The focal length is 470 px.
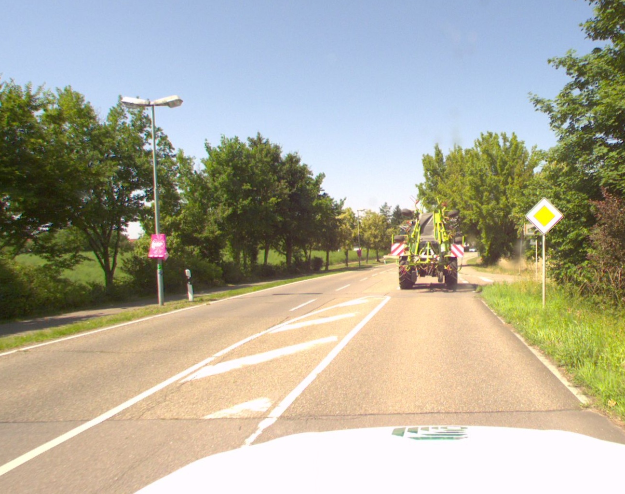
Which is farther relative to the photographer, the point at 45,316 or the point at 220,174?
the point at 220,174

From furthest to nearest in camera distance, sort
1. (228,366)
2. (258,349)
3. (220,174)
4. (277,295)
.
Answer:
(220,174) → (277,295) → (258,349) → (228,366)

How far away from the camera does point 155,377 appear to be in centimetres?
657

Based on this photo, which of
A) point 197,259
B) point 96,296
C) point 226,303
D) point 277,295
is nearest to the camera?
point 226,303

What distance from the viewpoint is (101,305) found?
68.4ft

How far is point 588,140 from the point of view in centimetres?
998

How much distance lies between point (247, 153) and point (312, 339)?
1097 inches

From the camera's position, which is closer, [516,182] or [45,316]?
[45,316]

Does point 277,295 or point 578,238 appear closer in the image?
point 578,238

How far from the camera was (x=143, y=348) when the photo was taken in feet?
28.5

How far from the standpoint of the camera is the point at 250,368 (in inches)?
262

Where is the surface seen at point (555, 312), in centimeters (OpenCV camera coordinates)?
(500, 134, 877)

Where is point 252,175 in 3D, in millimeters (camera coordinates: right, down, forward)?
(-3890, -5087, 35729)

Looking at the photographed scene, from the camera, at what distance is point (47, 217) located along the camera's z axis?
19621 mm

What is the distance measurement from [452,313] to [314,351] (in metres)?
4.71

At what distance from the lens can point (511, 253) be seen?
41.4m

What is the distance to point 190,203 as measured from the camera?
31400mm

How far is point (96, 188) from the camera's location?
75.6ft

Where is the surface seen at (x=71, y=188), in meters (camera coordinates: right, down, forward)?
(-8.28, -2.08, 19.42)

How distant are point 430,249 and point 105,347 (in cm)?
1103

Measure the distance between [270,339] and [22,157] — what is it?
14.1 metres

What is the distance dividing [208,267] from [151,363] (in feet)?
70.3

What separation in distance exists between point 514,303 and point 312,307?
5604 millimetres
